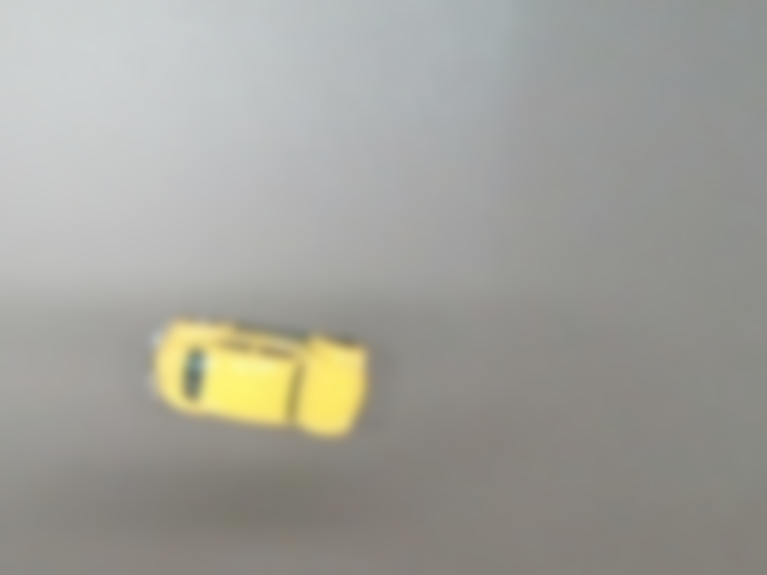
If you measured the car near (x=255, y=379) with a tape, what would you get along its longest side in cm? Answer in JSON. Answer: {"value_cm": 10.7}
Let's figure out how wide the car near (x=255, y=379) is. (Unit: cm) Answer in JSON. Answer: {"value_cm": 4.5}
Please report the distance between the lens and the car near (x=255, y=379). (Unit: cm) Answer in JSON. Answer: {"value_cm": 44.2}
